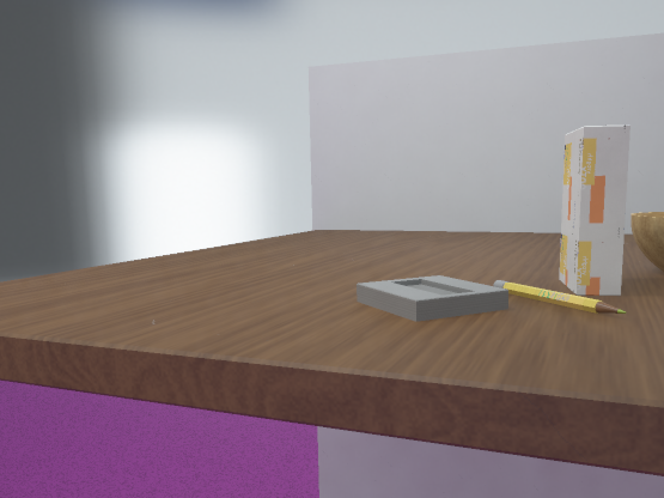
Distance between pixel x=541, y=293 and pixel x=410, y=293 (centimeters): 9.9
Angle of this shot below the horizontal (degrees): 6
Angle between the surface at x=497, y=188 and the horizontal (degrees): 90
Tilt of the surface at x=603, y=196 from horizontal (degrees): 90
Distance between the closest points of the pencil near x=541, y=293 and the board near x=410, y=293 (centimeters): 3.5
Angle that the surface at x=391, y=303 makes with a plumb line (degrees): 0
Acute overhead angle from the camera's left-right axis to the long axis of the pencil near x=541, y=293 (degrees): 66
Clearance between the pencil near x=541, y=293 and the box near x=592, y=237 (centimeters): 3.2
